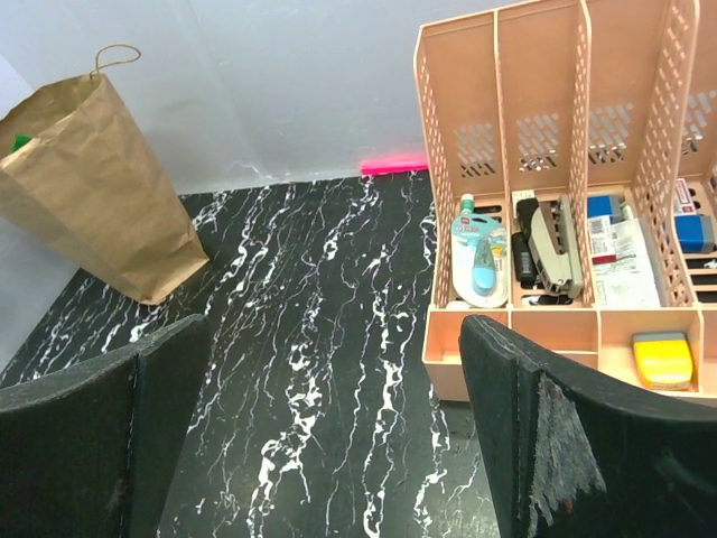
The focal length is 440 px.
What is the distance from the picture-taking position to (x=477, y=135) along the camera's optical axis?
0.573 meters

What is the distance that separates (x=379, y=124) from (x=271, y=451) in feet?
1.751

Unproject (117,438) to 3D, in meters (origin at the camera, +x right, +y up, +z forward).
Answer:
(-0.050, -0.034, 0.089)

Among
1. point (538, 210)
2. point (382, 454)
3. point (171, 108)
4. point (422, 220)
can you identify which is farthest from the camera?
point (171, 108)

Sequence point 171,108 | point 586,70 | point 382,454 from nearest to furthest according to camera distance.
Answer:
point 586,70 → point 382,454 → point 171,108

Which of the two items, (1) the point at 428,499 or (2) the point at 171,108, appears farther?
(2) the point at 171,108

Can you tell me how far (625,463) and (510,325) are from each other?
0.384 m

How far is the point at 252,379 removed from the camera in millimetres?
591

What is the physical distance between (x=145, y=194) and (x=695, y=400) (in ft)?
2.383

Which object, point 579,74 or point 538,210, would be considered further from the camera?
point 538,210

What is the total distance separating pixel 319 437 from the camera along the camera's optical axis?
509 millimetres

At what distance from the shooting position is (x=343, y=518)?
1.465ft

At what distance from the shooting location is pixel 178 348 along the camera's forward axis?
122mm

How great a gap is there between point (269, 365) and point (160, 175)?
1.183ft

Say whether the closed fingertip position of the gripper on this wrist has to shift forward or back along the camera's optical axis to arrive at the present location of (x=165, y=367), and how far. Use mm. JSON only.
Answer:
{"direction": "back", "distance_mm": 37}

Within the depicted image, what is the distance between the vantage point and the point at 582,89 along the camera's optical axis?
1.442ft

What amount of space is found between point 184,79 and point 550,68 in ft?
1.969

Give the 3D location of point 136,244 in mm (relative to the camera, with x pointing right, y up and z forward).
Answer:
(-352, 45, 691)

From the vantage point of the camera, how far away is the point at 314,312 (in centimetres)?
63.4

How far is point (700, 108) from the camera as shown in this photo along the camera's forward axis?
1.614 ft

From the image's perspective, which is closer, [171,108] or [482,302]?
[482,302]

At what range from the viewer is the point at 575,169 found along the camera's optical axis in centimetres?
53.4

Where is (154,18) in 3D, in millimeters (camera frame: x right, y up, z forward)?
(-327, 406, 694)

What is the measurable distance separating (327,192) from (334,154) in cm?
7.3

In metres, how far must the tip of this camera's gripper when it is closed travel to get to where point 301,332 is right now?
0.477

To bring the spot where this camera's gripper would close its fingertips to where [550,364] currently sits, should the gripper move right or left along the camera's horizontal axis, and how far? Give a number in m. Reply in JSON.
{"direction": "right", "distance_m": 0.050}

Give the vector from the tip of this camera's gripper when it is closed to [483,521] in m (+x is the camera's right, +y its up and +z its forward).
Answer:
(0.124, -0.215, 0.259)
